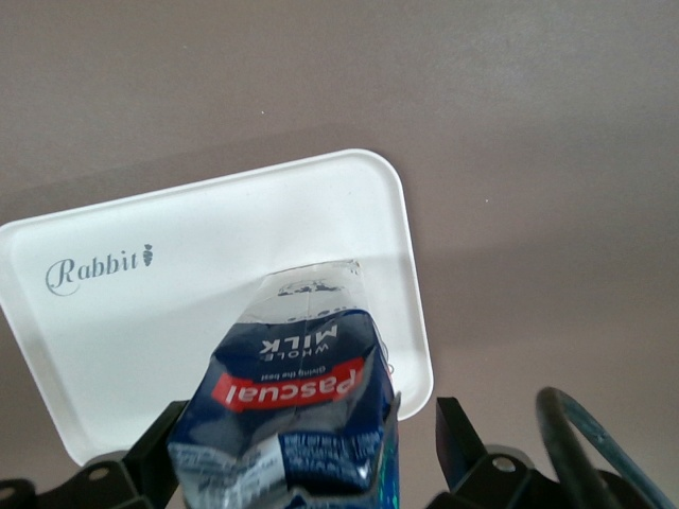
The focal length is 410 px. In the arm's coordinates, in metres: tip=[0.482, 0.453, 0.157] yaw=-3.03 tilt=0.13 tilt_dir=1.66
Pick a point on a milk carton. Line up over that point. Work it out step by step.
Milk carton: pixel (292, 414)
Spot straight below the gripper: (326, 286)
Error right in the picture ≈ -0.003 m
Error up in the picture ≈ 0.025 m, after correcting for the viewing angle (in raw pixels, the point is below the landing spot)
Picture right, in the arm's axes = (cos(yaw), sin(yaw)) = (cos(-3.03), sin(-3.03)) = (-0.994, -0.111)
Picture up, in the arm's axes = (-sin(yaw), cos(yaw)) = (0.111, -0.994)
Move = error right × picture right + error up × picture up = -0.003 × (-0.994, -0.111) + 0.025 × (0.111, -0.994) = (0.006, -0.025) m
Target = tip + move = (0.482, 0.453) + (0.006, -0.025) = (0.488, 0.428) m
Distance to move = √(0.006² + (-0.025)²) = 0.026 m
Lined up before moving (within 0.02 m)? 0.026 ≥ 0.02, so no
